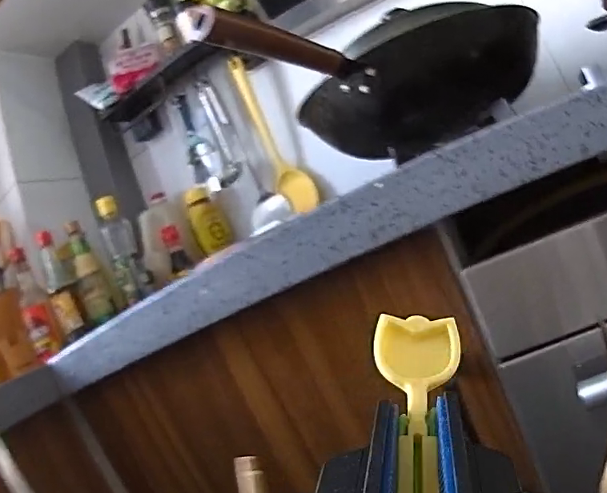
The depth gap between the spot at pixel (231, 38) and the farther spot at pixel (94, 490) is 0.12 m.
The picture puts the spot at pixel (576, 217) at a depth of 0.32 m.
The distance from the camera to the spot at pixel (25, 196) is 0.95 m.
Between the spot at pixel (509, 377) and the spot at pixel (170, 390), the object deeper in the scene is the spot at pixel (170, 390).
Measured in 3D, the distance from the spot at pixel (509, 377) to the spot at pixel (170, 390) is 0.32 m.
